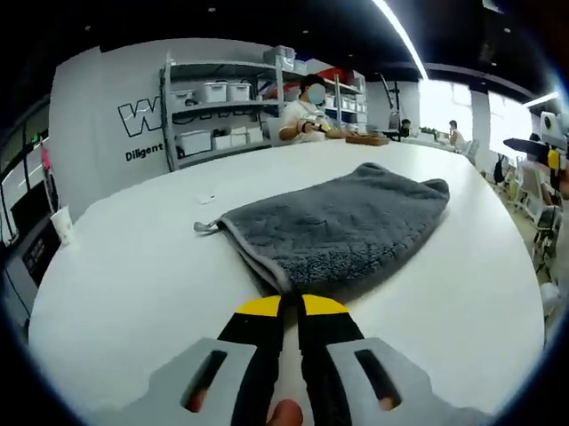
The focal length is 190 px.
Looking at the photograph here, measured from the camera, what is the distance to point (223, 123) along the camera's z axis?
245.0 cm

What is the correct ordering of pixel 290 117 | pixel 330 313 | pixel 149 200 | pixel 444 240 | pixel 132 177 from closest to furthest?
1. pixel 330 313
2. pixel 444 240
3. pixel 149 200
4. pixel 290 117
5. pixel 132 177

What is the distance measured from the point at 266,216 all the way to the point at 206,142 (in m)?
2.24

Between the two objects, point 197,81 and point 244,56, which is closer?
point 197,81

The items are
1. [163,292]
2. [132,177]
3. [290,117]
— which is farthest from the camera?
[132,177]

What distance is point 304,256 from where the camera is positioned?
14.6 centimetres

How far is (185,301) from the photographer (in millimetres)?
139

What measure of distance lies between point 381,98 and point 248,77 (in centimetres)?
451.6

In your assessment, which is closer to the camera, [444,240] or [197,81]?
[444,240]

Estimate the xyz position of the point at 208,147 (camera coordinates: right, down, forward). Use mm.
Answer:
(-989, -820, 2096)

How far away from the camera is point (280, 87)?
2.17 meters

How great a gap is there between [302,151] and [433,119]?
5.72 m

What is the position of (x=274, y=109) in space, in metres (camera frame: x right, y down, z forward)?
(-0.234, -1.767, 2.849)

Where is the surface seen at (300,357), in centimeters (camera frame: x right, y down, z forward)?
(0.8, 9.3, 9.6)

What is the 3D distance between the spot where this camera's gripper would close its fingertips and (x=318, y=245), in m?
0.06

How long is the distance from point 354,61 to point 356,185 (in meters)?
5.18

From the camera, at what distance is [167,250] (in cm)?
21.0

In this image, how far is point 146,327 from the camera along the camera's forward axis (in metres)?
0.10

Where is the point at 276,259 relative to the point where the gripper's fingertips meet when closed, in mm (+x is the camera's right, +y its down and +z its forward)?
(-7, -14, 22)

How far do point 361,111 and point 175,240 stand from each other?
491.9cm

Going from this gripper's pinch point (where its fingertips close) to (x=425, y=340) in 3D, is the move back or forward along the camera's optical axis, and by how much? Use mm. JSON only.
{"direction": "back", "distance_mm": 40}

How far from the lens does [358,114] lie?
422.8 cm

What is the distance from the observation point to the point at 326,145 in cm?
109.1

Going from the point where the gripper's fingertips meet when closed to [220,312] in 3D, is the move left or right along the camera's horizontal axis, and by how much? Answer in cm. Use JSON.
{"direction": "left", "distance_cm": 5.3}

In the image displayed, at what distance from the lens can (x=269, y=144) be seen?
2444mm

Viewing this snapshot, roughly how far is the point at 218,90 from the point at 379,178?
208.8 centimetres

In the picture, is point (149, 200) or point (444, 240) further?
point (149, 200)
